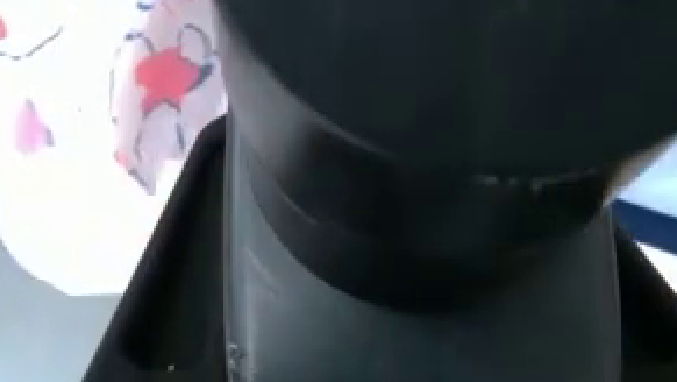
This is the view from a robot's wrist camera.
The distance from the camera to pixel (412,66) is 1.9 in.
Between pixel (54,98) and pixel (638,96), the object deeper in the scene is pixel (54,98).
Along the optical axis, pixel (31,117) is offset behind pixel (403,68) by 13.2 in.
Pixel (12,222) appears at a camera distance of 14.9 in.
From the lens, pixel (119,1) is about 17.1 in away.
